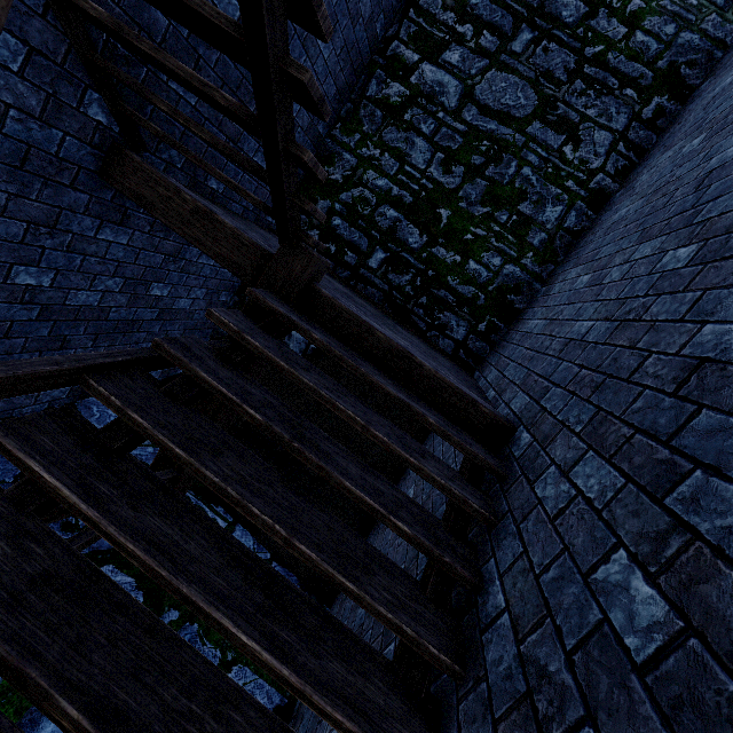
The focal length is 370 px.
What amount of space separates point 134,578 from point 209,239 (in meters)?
3.03

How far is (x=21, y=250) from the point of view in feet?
9.70

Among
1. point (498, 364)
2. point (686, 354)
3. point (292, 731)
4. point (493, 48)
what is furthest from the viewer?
point (493, 48)

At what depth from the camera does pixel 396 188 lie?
561cm

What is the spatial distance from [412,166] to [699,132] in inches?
130

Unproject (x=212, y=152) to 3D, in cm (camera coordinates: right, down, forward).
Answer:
(-168, -233, 399)

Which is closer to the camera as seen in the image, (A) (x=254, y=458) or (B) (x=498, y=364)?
(A) (x=254, y=458)

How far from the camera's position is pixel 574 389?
235 cm

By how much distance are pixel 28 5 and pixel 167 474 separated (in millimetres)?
3197

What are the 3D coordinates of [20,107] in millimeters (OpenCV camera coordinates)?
(-2277, -1705, 2408)

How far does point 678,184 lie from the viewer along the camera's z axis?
3074mm

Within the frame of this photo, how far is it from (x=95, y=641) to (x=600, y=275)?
13.5 feet

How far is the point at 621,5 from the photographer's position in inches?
190

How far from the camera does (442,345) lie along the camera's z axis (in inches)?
228

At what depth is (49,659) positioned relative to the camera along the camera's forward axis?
1114 millimetres

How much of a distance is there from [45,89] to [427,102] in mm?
4686

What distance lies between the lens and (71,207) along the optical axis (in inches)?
121

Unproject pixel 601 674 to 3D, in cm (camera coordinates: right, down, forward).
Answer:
(68, 89, 106)

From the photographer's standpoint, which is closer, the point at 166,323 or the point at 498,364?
the point at 498,364

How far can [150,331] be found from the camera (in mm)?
4984

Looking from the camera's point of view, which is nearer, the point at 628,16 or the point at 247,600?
the point at 247,600

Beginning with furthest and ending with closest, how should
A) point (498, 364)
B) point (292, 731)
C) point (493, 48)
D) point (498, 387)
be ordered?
1. point (493, 48)
2. point (498, 364)
3. point (498, 387)
4. point (292, 731)

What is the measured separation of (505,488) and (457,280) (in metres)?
3.95
